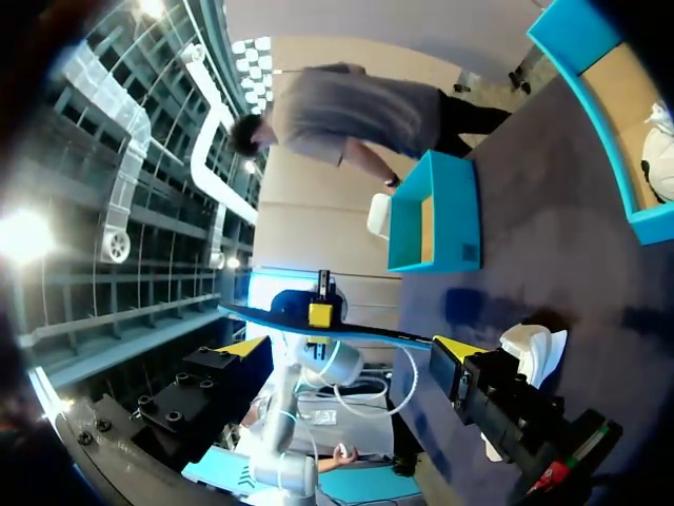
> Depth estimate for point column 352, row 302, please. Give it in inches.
It's roughly 86.5 in from the lens.
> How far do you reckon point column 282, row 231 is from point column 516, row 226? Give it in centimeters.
I'd say 203.4 cm.
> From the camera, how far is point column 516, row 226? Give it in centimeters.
Its depth is about 36.5 cm.
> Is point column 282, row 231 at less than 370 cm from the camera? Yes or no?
yes
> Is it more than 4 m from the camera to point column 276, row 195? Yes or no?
no
